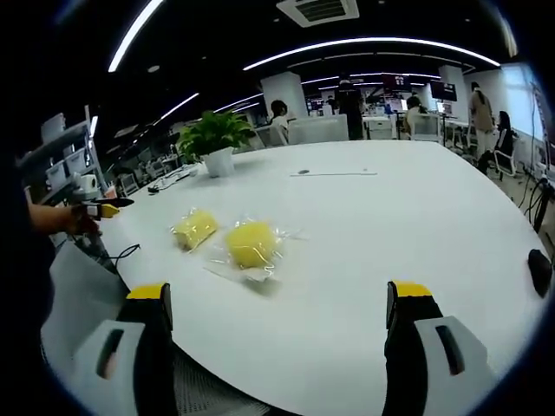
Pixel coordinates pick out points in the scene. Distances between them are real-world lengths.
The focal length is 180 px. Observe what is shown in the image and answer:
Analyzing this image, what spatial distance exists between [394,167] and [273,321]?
57.1 cm

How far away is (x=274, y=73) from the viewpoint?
4310 millimetres

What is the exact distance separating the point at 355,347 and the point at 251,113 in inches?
236.64

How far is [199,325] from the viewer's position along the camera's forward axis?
184 mm

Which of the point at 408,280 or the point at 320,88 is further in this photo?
the point at 320,88

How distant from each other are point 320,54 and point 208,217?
509.6cm

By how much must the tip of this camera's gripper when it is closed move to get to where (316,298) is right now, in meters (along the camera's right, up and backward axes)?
(0.034, -0.057, -0.070)

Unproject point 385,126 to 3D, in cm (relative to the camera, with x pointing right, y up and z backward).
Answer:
(170.9, 128.1, -238.7)

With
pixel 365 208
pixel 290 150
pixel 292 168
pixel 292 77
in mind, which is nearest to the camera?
pixel 365 208

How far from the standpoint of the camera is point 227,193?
23.92 inches

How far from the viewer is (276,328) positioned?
0.171m

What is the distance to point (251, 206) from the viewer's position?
1.551 feet

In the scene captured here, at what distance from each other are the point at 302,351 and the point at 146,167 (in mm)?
6050

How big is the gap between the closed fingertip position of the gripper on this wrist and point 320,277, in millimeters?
115

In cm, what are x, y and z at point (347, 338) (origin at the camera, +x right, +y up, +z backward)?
(6.9, -13.6, -14.0)

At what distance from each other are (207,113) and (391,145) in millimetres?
925

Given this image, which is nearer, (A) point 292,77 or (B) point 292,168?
(B) point 292,168

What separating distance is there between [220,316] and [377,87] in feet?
21.301

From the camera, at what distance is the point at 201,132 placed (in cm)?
72.8

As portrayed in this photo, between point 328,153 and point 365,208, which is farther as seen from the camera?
point 328,153

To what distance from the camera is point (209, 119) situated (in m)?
0.714

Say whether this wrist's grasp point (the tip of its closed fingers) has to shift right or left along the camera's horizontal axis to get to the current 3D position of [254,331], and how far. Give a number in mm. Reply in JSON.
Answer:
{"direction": "left", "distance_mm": 40}

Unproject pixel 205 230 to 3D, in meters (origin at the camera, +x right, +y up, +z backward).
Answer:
(-0.161, -0.056, -0.377)

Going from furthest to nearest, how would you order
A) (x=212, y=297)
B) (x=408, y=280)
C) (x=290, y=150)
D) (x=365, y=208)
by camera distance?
1. (x=290, y=150)
2. (x=365, y=208)
3. (x=212, y=297)
4. (x=408, y=280)

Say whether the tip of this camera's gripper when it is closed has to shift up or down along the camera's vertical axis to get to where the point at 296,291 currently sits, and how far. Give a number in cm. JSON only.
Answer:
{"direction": "down", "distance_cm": 5.5}

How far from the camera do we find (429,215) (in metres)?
0.267

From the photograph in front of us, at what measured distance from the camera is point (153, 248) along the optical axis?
0.379 metres
